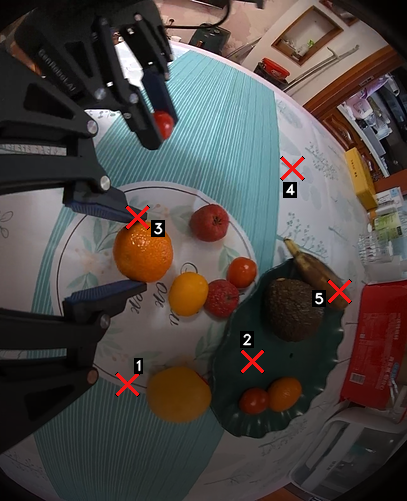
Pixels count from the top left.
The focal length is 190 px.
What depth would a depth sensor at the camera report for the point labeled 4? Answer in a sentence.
In camera coordinates, the point labeled 4 has a depth of 10.2 inches.
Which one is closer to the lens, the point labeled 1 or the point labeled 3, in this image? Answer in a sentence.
Weighing the point labeled 1 against the point labeled 3 for camera distance, the nearer is the point labeled 3.
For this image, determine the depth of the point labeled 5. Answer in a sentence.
The distance between the lens and the point labeled 5 is 6.4 inches.
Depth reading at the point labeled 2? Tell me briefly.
The camera depth at the point labeled 2 is 7.0 inches.
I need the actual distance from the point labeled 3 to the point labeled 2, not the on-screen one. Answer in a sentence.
The point labeled 3 and the point labeled 2 sit about 7.2 inches from each other.
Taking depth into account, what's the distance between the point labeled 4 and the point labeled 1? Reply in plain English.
Straight-line distance, the point labeled 4 to the point labeled 1: 14.2 inches.
